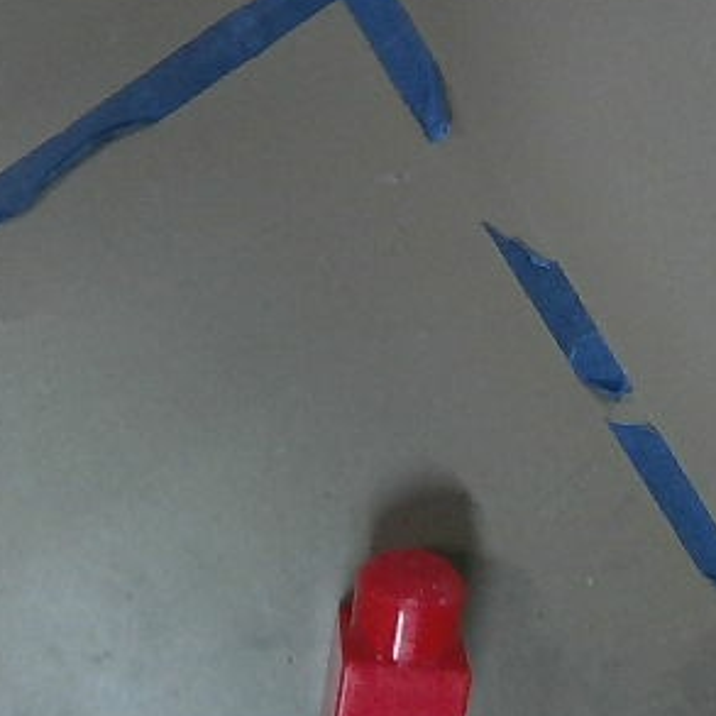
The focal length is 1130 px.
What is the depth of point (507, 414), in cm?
27.1
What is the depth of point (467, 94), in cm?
24.8
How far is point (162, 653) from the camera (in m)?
0.279
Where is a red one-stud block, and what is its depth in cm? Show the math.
Pixel: (399, 658)
Edge pixels: (332, 672), (471, 682)
Apparent size = sqrt((471 - 332)^2 + (682 - 672)^2) = 139 px
Physical size: about 3.2 cm
Depth = focal length * physical size / apparent size = 1130 * 3.2 / 139 = 26.0 cm
